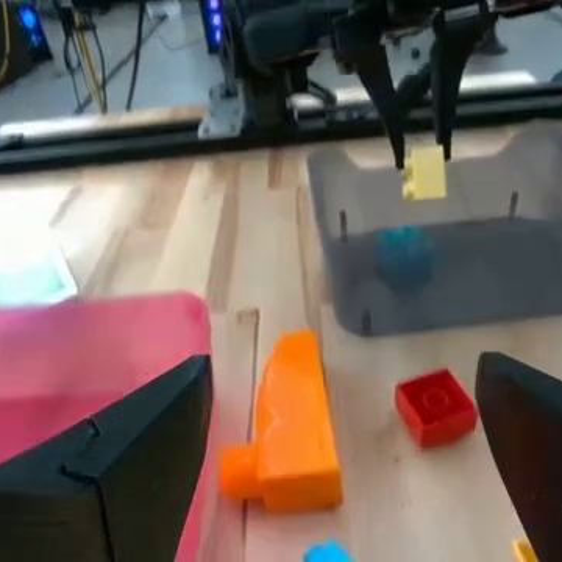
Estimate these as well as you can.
Can you confirm whether the red brick at (437,405) is wider than 0.02 meters? True or false? True.
State whether the red brick at (437,405) lies to the right or left of the orange brick at (294,420) as seen in the image. right
Given that the orange brick at (294,420) won't move, must the blue brick at (401,255) go left or right to reach it? left
Starting at the red brick at (437,405) in the picture, would you move down or up to reach the blue brick at (401,255)? up
Is the blue brick at (401,255) down or up from the orange brick at (294,420), going by the image? up
